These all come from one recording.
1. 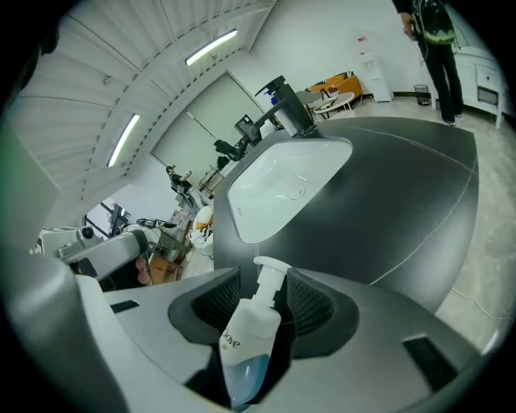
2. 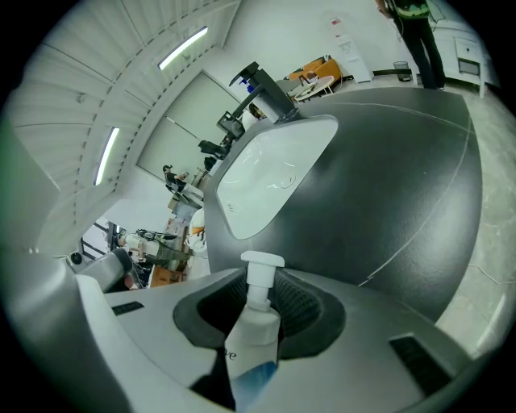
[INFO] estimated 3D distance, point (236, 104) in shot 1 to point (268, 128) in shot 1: 1.99 m
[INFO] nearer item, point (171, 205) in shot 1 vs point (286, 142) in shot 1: point (286, 142) in shot 1
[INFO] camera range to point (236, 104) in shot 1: 3.11 m
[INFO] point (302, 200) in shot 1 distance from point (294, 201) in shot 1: 0.03 m
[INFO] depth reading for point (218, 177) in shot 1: 3.97 m
